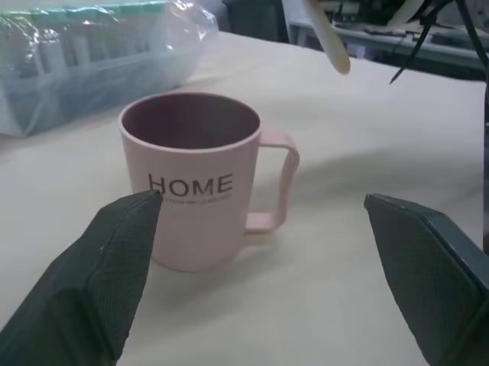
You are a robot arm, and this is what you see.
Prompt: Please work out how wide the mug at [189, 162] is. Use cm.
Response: It's about 9.9 centimetres across.

